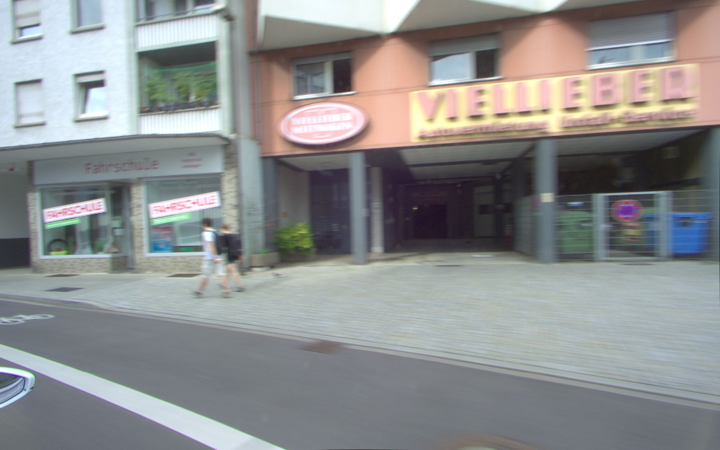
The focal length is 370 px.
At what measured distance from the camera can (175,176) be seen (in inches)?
455

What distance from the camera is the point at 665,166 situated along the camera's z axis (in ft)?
39.7

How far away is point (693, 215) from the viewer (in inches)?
397

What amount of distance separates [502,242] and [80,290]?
57.2ft

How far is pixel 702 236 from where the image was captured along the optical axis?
10.1 meters

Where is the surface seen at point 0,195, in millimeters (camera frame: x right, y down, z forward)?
(-15240, -1485, 15603)

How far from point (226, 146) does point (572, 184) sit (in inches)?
665

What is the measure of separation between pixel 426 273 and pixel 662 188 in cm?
898

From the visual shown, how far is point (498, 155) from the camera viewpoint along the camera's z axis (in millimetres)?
13423

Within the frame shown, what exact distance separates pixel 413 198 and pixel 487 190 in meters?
5.04

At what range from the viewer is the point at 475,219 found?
24.2 metres

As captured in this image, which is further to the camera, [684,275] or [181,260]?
[181,260]

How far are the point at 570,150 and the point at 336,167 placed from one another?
28.5ft

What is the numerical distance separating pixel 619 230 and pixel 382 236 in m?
8.62

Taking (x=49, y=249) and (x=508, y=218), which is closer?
(x=49, y=249)

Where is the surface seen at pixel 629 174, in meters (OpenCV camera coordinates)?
(10.40, -2.12, 14.22)

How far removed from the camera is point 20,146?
12.8 meters

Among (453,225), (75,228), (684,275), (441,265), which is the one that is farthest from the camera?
(453,225)

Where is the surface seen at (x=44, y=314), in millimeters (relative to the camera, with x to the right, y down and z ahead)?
(-6224, 1561, 7245)

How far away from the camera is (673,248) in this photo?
33.8 feet

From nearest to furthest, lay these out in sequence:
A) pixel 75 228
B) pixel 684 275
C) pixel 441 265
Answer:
pixel 684 275 → pixel 441 265 → pixel 75 228

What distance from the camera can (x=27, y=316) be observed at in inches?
280

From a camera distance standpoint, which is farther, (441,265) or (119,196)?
(119,196)
